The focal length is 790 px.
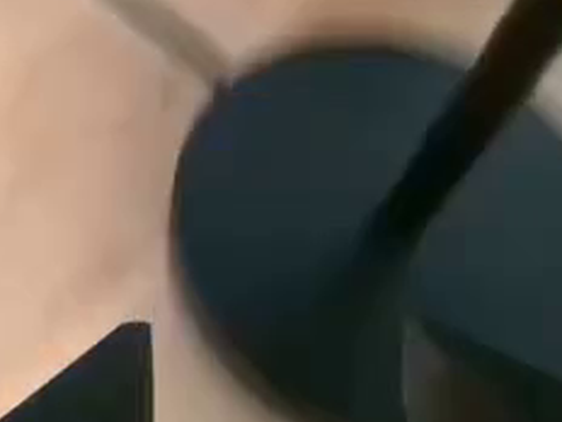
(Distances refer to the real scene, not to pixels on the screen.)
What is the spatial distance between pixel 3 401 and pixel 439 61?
18.7 centimetres

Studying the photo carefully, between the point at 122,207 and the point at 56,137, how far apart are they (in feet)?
0.12

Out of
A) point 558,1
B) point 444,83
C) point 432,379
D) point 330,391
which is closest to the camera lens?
point 432,379

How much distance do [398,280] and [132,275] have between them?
0.09 m

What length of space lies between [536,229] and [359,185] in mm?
59

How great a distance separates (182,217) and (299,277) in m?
0.04

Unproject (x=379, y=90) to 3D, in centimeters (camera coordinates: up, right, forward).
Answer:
(4.1, 3.3, 27.6)

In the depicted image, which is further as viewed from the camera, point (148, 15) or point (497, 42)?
point (148, 15)

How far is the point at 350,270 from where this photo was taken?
0.25m

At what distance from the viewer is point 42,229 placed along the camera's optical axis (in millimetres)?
258

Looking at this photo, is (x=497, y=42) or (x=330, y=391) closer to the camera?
(x=497, y=42)

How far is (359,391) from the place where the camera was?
23.7cm

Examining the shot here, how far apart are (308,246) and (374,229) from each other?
2.2 centimetres

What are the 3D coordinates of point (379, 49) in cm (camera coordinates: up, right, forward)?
(5.7, 3.4, 28.4)

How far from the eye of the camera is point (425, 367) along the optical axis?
99 millimetres

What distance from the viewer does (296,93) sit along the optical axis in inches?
10.67

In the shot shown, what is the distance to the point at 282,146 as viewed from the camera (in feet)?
0.85

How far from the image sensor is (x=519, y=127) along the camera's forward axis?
281 mm

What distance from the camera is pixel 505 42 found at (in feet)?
0.64

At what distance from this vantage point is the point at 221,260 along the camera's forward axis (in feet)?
0.80

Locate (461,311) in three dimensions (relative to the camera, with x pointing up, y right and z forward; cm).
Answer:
(-3.1, 5.4, 24.8)

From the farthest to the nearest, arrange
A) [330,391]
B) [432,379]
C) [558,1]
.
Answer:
[330,391] > [558,1] > [432,379]
